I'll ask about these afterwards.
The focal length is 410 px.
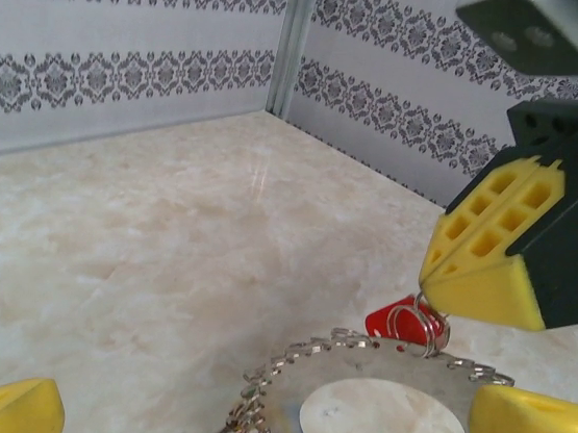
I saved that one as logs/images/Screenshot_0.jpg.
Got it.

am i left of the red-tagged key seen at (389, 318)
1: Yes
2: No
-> 1
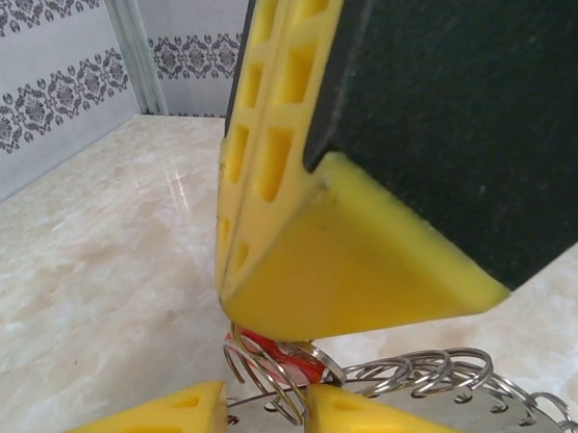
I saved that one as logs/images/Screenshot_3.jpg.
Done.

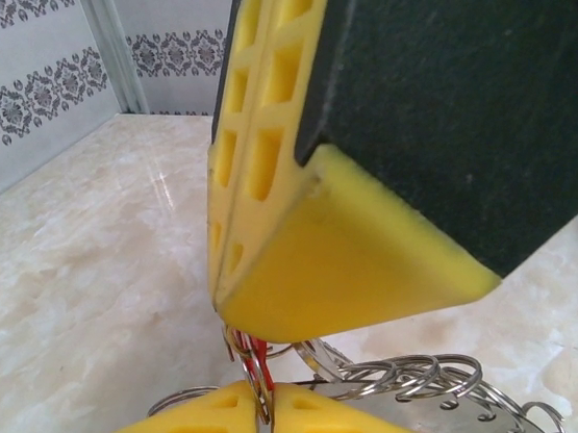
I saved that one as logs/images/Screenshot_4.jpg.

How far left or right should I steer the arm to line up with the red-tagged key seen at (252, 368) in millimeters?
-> 3 millimetres left.
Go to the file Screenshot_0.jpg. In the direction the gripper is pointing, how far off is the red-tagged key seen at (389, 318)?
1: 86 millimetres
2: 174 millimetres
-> 1
